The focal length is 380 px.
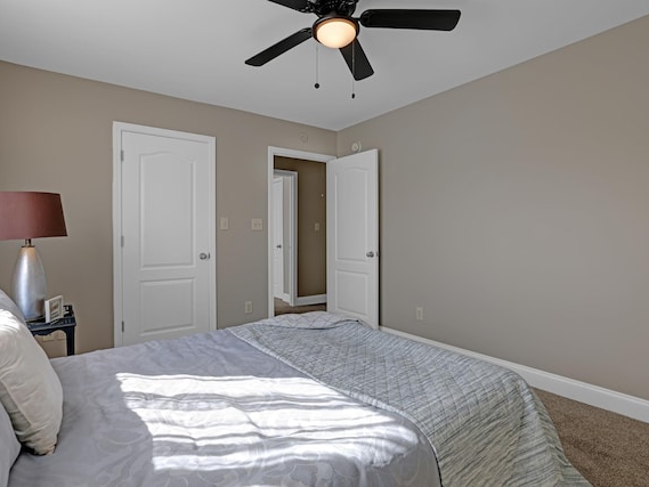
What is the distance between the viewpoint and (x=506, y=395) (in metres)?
1.38

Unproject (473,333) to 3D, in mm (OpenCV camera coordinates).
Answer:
(1297, 781, 3280)

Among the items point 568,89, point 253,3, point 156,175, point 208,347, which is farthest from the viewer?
point 156,175

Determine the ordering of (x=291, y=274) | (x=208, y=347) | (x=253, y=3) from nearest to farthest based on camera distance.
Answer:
(x=208, y=347)
(x=253, y=3)
(x=291, y=274)

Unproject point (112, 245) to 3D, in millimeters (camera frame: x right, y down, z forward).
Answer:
(-1836, 20, 3369)

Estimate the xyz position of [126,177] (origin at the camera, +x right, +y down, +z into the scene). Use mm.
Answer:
(-1750, -584, 3429)

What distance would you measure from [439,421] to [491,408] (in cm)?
27

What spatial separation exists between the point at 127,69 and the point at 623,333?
4066 mm

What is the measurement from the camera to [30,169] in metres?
3.03

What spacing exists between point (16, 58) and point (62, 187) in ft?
3.20

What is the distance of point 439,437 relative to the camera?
112 cm

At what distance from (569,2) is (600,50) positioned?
0.54 meters

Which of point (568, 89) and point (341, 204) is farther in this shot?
point (341, 204)

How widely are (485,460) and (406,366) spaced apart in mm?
423

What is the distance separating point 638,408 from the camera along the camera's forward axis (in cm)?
233

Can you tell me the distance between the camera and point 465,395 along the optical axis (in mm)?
1291

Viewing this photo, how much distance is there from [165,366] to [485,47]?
9.28 feet

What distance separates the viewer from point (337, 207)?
4.58 metres

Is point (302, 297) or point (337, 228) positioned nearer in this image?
point (337, 228)

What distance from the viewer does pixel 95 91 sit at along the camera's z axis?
329cm

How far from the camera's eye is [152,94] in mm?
3559

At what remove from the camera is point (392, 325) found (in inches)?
160

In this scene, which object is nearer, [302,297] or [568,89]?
[568,89]
